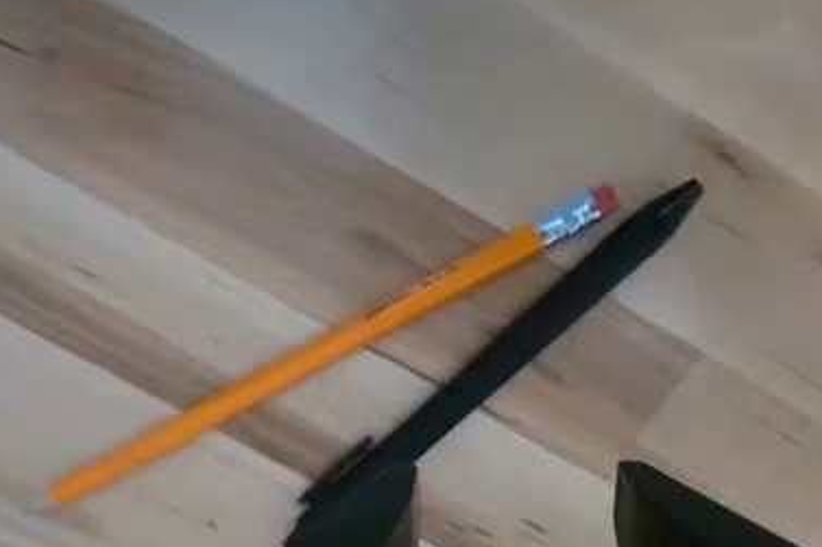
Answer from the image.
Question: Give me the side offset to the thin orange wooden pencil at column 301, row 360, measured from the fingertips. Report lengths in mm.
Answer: 52 left

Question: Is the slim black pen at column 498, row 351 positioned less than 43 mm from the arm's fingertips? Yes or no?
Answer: No.

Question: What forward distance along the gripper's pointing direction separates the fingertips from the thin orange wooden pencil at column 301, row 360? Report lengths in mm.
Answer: 78

